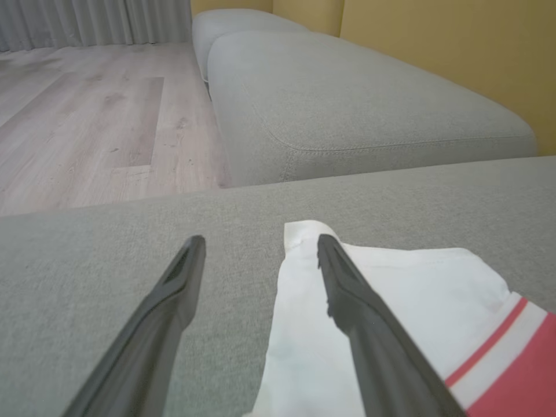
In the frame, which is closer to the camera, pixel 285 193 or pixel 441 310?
pixel 441 310

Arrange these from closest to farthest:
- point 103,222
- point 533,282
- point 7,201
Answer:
1. point 533,282
2. point 103,222
3. point 7,201

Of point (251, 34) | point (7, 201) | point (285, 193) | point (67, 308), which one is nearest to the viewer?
point (67, 308)

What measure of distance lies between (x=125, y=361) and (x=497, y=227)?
26.6 cm

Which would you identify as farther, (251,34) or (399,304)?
(251,34)

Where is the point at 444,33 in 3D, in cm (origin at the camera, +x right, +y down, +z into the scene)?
(45.2, -47.5, 80.1)

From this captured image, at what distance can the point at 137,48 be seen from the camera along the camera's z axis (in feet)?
8.492

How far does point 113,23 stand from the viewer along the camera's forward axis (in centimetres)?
264.4

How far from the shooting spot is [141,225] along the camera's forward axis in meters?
0.218

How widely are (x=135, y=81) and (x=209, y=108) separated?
0.708 m

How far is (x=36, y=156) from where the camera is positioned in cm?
98.9

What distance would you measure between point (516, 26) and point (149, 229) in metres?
0.841

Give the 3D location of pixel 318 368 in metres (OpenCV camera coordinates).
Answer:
(0.020, 0.078, 0.135)

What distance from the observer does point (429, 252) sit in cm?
20.0

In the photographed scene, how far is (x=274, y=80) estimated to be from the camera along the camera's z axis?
0.622m

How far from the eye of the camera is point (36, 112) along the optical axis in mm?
1323

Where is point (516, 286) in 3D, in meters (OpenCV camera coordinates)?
(0.149, 0.049, 0.180)

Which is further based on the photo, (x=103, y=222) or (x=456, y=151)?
(x=456, y=151)

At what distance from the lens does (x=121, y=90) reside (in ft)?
5.345

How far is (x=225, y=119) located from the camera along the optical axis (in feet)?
2.563

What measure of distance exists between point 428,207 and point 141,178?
0.890 metres

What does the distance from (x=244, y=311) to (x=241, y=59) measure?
0.824m

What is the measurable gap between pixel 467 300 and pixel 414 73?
2.296 feet
